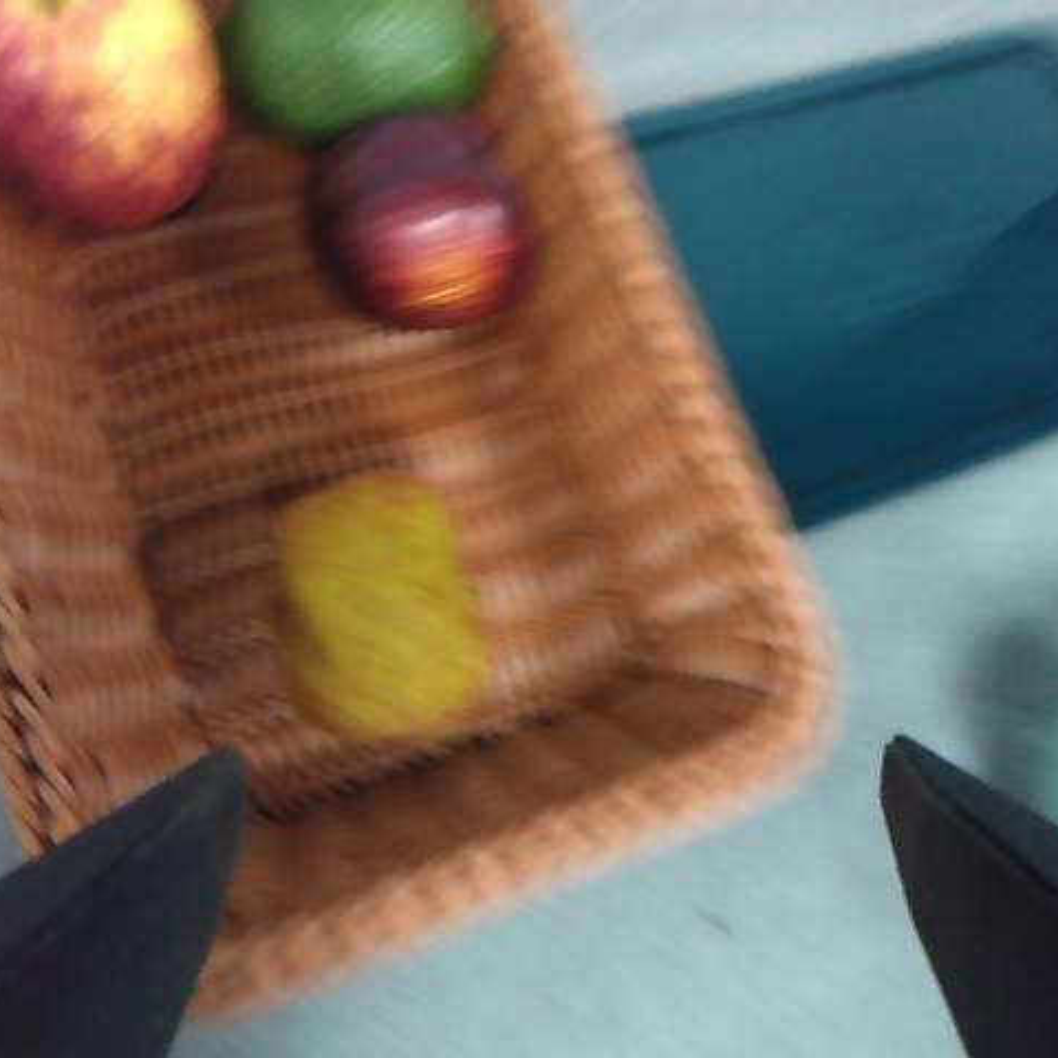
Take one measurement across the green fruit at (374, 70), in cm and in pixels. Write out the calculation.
Physical span ~ 7.5 cm
Endpoints: (228, 70), (486, 70)
Span in the image = 486 - 228 = 258 px
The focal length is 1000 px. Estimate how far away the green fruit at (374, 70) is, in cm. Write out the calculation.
Depth = focal length * physical span / span in the image = 1000 * 7.5 / 258 = 29.1 cm
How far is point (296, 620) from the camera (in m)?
0.25
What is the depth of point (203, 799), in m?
0.11
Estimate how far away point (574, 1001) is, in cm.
28.6
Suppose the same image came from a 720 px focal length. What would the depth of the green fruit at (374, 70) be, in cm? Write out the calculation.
Depth = focal length * physical span / span in the image = 720 * 7.5 / 258 = 20.9 cm
